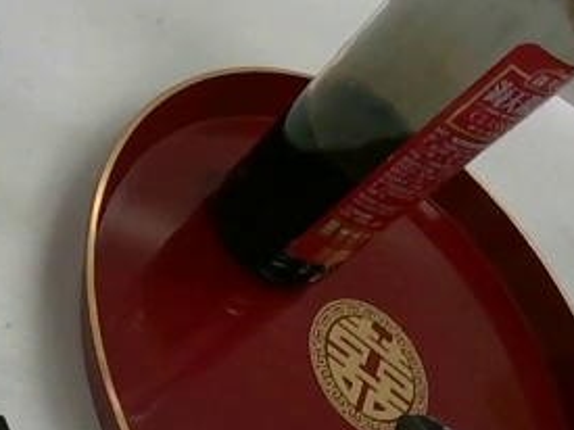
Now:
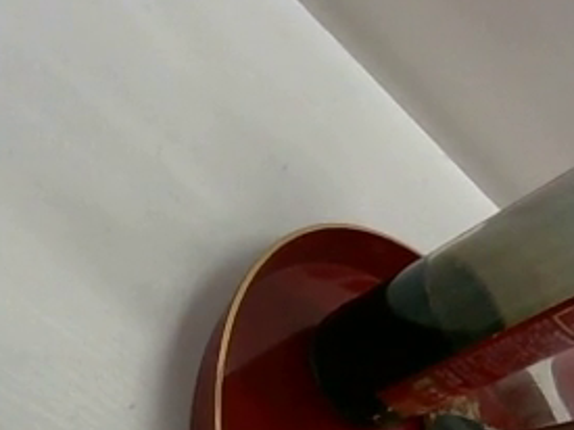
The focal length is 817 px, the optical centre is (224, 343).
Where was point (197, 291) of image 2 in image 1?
[69, 181]
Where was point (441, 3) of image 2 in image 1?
out of view
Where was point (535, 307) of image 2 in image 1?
[431, 114]
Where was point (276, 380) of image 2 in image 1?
[179, 258]
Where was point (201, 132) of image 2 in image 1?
[48, 1]
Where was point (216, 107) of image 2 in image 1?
out of view
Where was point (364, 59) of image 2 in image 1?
out of view
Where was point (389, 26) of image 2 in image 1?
out of view
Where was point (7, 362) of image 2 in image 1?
out of view
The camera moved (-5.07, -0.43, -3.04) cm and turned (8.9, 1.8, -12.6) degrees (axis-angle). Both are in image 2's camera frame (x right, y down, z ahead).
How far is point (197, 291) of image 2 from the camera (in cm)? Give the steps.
In image 1: (69, 181)
Lens distortion: small
Without the rotation = (69, 181) rotated by (-8.9, -1.8, 12.6) degrees = (71, 276)
Disparity in x = 71 - 197 = -126 px
Pixels from centre = 71 - 224 = -153 px
Depth = (focal length * move right - pixels from centre * move ahead) / disparity = (817 * (-5.07) - (-153) * (-3.04)) / (-126) = (-4142.19 - 465.12) / (-126) = -4607.31 / (-126) = 36.6 cm
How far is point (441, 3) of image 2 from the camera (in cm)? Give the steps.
In image 1: out of view, so can't triangulate
Estimated depth: about 57.8 cm
